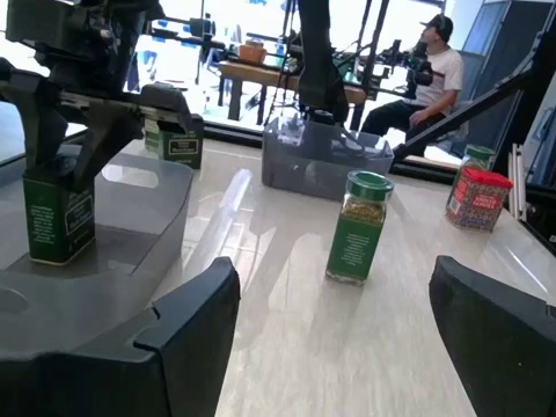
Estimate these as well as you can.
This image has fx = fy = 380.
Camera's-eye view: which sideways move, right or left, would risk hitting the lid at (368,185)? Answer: right
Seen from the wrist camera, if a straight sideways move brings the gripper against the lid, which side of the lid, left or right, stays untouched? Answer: right
